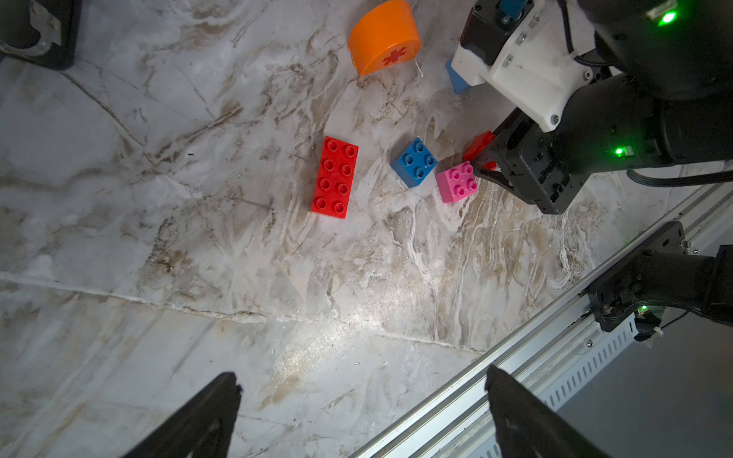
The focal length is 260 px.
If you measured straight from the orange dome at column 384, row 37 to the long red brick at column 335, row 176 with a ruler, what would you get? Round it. 12cm
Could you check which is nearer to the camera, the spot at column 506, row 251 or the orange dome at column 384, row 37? the orange dome at column 384, row 37
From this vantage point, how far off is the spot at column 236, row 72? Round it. 22cm
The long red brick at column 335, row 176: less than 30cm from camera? yes
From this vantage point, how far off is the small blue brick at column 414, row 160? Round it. 25cm
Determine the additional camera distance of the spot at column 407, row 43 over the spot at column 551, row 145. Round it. 4cm
